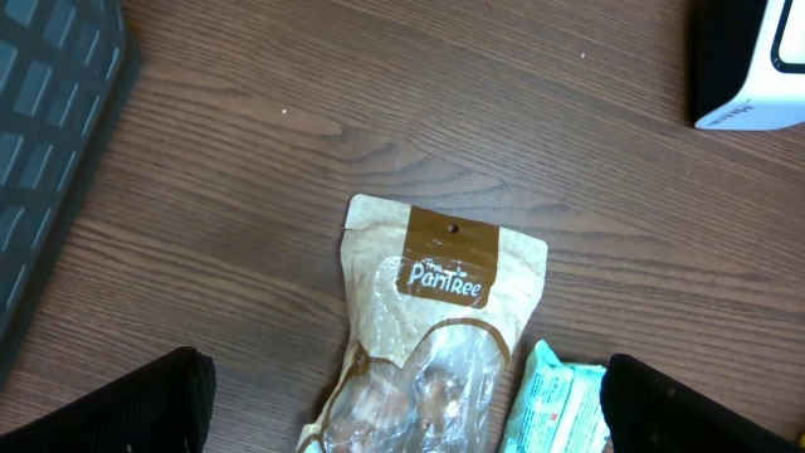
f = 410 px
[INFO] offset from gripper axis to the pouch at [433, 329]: 0.021 meters to the right, 0.115 meters down
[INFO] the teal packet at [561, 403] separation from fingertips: 0.241 meters
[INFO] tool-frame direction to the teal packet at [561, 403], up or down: down
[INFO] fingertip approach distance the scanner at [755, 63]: 0.223 meters
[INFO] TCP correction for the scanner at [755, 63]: 0.237 meters to the right, 0.052 meters up
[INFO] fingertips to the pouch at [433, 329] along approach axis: 0.152 meters
